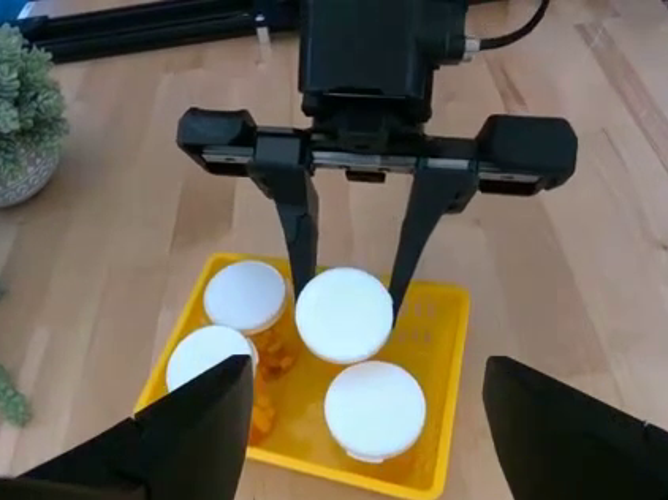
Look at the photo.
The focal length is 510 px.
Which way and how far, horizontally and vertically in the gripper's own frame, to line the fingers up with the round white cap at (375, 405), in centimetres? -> 1.9 cm to the right, 7.0 cm down
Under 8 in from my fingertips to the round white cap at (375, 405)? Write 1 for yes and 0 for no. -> 1
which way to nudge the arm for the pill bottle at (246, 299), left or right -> left
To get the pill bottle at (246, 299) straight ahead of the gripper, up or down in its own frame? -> down
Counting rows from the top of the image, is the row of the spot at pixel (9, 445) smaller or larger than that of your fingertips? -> larger
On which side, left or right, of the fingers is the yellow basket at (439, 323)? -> right
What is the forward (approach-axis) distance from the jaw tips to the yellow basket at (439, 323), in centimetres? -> 16.8 cm
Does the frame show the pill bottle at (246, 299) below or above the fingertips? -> above
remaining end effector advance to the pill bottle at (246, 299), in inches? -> 6.1 in
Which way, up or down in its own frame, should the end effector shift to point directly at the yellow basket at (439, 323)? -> down
